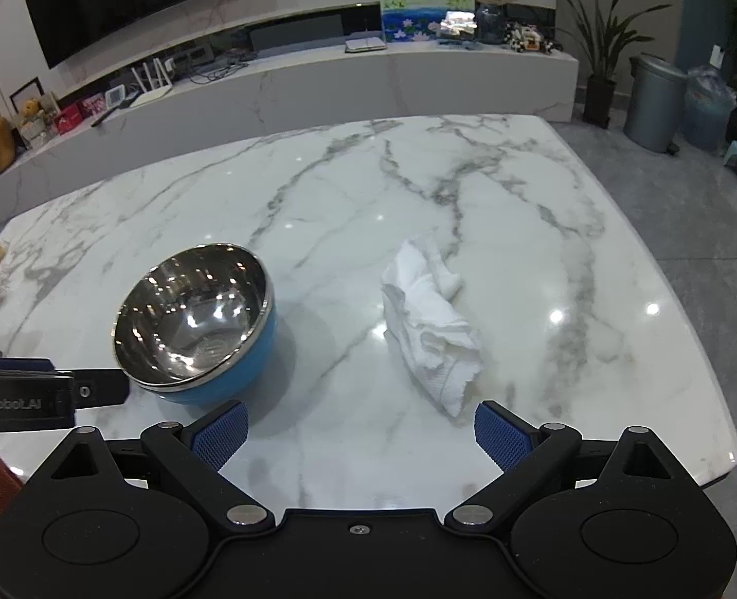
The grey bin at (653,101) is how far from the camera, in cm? about 104.7 cm
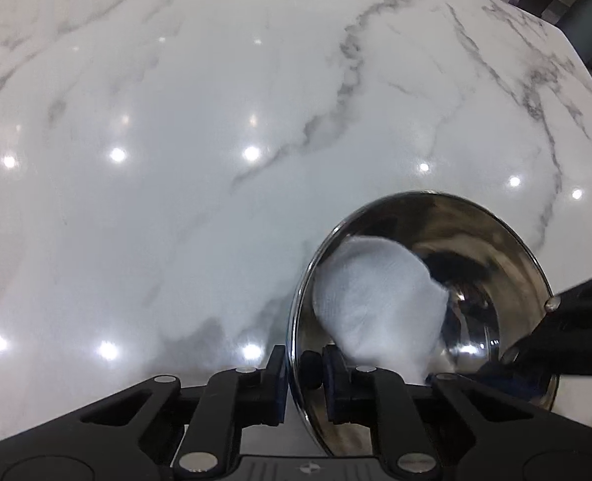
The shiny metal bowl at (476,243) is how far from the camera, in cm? about 15.9 cm
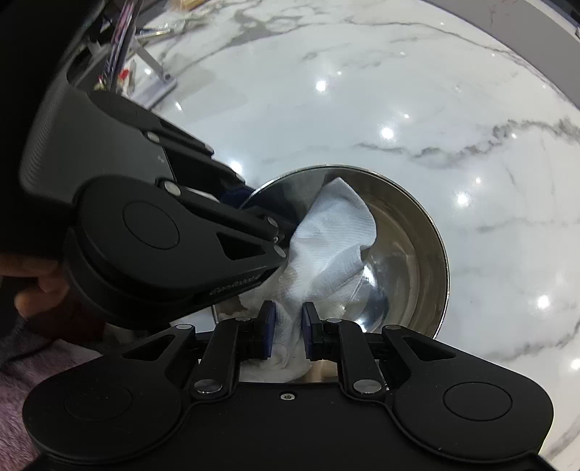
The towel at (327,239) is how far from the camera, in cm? about 13.8 cm
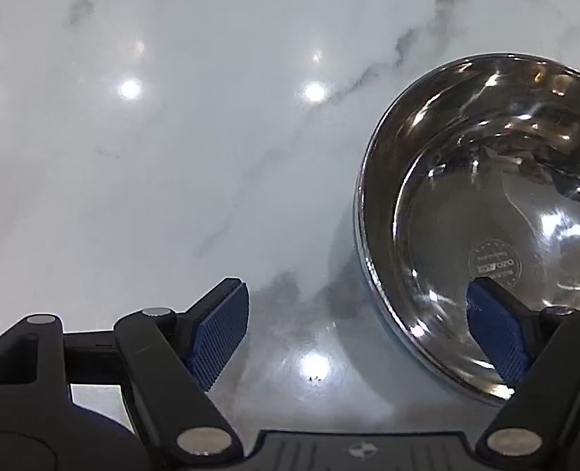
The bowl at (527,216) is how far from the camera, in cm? about 16.8 cm
